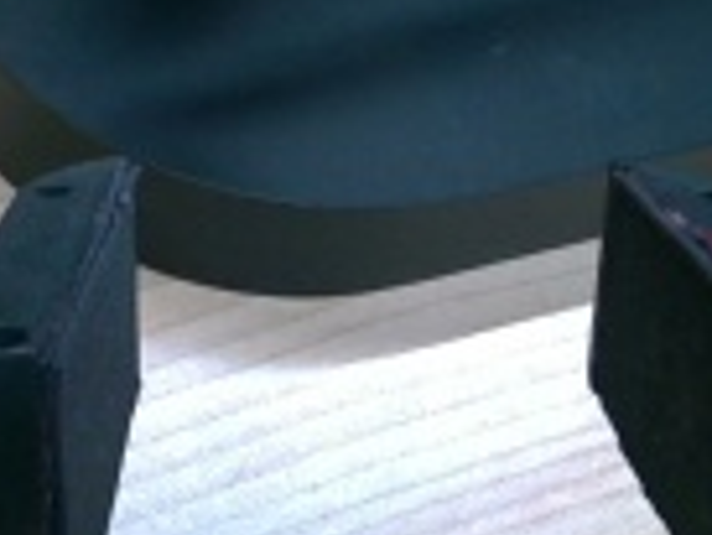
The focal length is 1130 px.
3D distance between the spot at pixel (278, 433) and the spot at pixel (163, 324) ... 0.031 m
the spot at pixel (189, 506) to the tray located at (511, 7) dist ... 0.164 m
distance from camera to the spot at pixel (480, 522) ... 0.209 m
